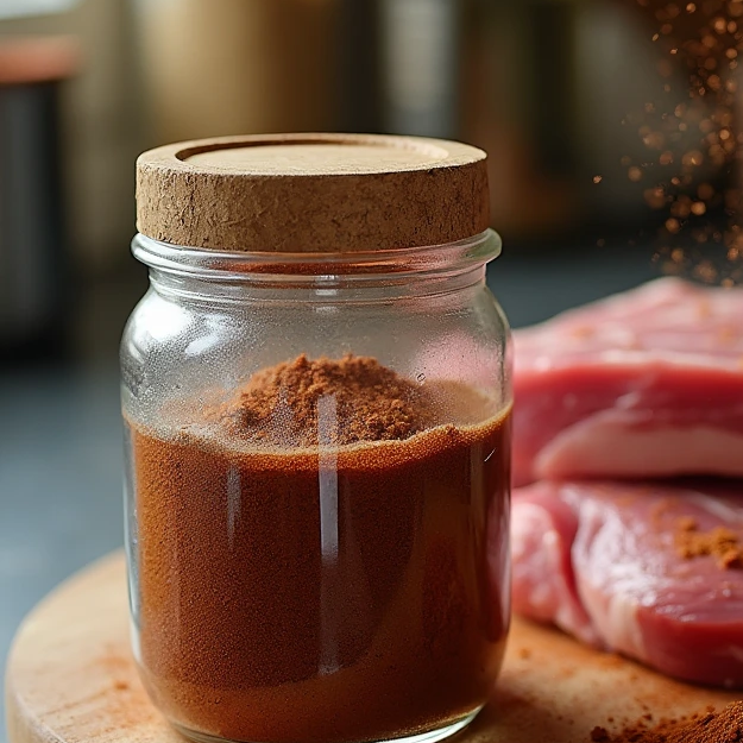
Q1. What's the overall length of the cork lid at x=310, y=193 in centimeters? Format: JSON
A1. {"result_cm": 7.3}

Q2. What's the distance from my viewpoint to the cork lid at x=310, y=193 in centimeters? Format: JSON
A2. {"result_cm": 55.2}

